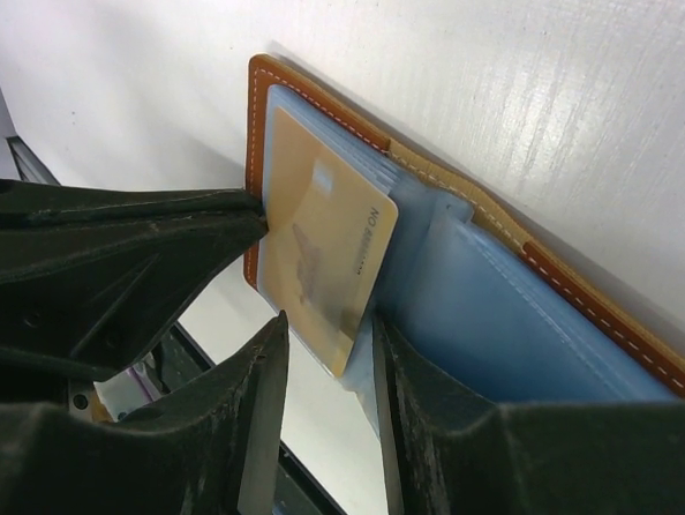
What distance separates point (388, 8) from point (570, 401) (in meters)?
0.10

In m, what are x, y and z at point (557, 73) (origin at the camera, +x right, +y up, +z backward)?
(0.041, 0.035, -0.086)

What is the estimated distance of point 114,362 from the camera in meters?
0.17

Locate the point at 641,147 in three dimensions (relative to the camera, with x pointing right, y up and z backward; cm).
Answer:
(5.4, 2.0, -8.0)

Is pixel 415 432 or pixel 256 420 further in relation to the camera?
pixel 256 420

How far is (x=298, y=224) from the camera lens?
0.15 m

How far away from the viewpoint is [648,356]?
0.285 feet

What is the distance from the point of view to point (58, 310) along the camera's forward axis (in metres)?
0.15

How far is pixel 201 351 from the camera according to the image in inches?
12.85

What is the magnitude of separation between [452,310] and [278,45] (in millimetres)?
97

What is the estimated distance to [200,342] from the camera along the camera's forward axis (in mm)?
306

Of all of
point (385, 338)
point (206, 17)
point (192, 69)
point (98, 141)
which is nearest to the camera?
point (385, 338)

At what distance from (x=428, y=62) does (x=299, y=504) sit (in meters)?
0.28

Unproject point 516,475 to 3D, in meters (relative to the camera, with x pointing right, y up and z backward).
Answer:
(0.014, -0.017, -0.035)

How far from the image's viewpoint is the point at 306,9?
0.13 m

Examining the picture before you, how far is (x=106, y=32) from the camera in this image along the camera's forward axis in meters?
0.23

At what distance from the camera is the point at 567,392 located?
9.0 cm

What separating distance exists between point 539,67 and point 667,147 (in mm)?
28

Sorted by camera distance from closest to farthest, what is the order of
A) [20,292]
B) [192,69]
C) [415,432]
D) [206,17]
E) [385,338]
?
1. [415,432]
2. [385,338]
3. [20,292]
4. [206,17]
5. [192,69]

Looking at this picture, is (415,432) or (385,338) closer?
(415,432)

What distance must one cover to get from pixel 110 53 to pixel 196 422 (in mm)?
239

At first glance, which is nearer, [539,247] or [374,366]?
[539,247]

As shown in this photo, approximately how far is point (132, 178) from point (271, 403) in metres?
0.22
